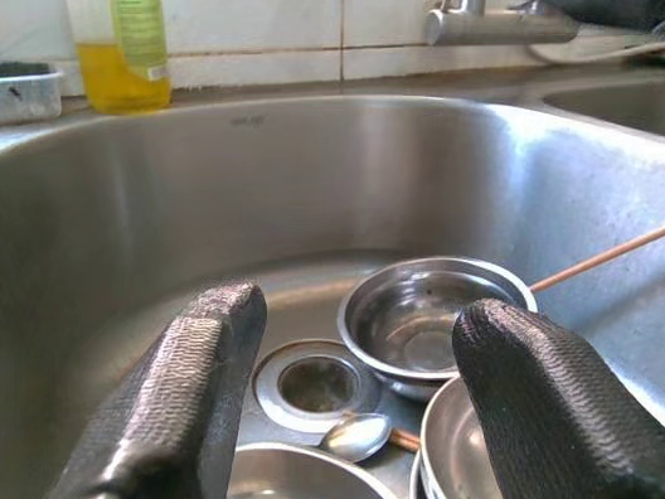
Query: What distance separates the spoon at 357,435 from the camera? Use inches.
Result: 14.4 in.
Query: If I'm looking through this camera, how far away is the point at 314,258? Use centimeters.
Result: 54.3 cm.
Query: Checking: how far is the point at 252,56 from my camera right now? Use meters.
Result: 0.503 m.
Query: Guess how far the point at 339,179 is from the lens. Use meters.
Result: 0.518 m.
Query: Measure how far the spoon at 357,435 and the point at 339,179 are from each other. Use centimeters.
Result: 25.5 cm.
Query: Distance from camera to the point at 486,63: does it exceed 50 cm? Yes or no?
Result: Yes.
